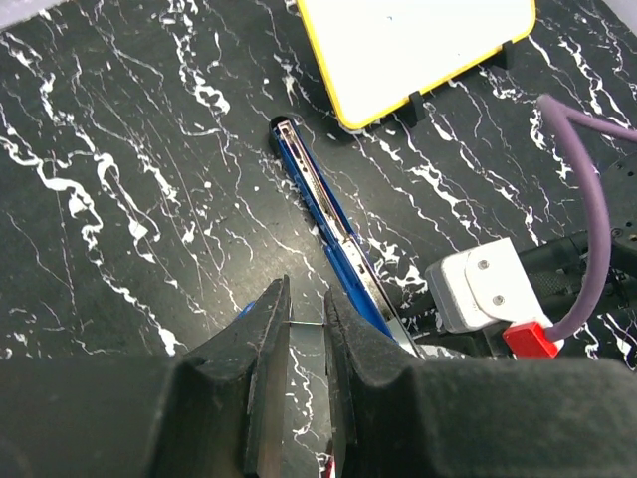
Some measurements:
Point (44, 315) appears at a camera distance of 345 millimetres.
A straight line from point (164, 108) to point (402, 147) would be 260 millimetres long.
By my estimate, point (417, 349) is 367 millimetres from the camera.
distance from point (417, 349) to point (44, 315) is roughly 341 millimetres
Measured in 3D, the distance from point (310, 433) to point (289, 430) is 20 millimetres.
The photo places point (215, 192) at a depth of 394 millimetres.
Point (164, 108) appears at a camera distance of 404 millimetres.
